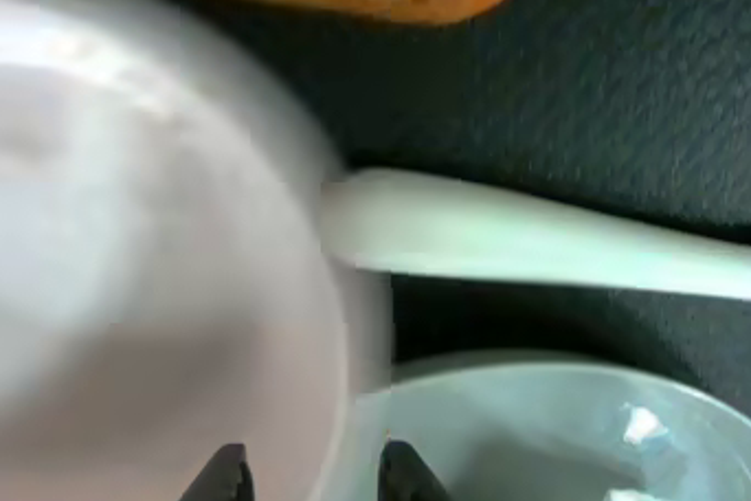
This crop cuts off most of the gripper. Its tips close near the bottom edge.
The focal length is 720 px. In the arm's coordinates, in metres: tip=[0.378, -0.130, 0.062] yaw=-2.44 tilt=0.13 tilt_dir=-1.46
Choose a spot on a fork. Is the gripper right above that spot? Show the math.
Fork: pixel (411, 225)
Going straight down, the gripper lands at: (299, 291)
Offset right in the image ≈ 0.025 m
Offset up in the image ≈ 0.012 m
Image right, in the arm's axes = (cos(yaw), sin(yaw)) = (cos(-2.44), sin(-2.44)) = (-0.764, -0.645)
Image up, in the arm's axes = (-sin(yaw), cos(yaw)) = (0.645, -0.764)
Move = offset right × image right + offset up × image up = 0.025 × (-0.764, -0.645) + 0.012 × (0.645, -0.764) = (-0.011, -0.025) m
Target = tip + move = (0.378, -0.130) + (-0.011, -0.025) = (0.367, -0.155) m
Distance to move = √((-0.011)² + (-0.025)²) = 0.027 m
Lined up (within 0.02 m)? 0.027 ≥ 0.02, so no
